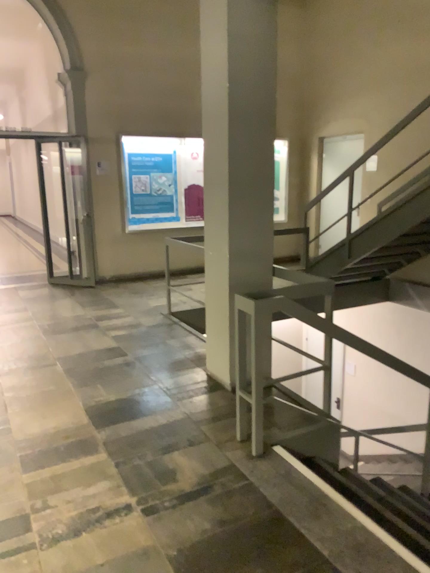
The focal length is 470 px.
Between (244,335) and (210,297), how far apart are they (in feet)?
2.53

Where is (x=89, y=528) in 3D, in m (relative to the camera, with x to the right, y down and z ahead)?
(-0.56, 1.11, 2.10)

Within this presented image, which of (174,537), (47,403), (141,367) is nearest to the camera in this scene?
(174,537)

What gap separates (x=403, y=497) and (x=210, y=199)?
7.34 feet

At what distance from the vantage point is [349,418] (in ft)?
12.8

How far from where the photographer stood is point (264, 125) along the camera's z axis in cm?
317

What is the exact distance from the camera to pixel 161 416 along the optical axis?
3.07 metres

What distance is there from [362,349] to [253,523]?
4.11 ft

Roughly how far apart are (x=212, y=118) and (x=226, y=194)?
51cm

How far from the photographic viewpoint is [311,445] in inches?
114

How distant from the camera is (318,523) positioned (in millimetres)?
2094

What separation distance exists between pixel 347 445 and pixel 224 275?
1.61 meters

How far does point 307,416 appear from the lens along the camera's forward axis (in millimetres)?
2834

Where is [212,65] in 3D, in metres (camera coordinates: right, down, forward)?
(-0.01, -1.39, 3.03)

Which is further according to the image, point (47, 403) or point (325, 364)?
point (47, 403)

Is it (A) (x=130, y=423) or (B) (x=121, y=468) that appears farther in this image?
(A) (x=130, y=423)

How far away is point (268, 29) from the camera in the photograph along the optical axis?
3041 mm

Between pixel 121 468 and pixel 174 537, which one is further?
pixel 121 468

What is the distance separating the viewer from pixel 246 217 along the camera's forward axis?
3.26 metres

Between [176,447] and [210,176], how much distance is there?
5.78ft

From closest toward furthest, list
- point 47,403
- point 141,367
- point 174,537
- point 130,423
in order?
point 174,537 < point 130,423 < point 47,403 < point 141,367

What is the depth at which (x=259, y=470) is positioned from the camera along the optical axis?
98.4 inches

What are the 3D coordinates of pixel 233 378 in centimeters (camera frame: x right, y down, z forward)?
(13, 70, 333)
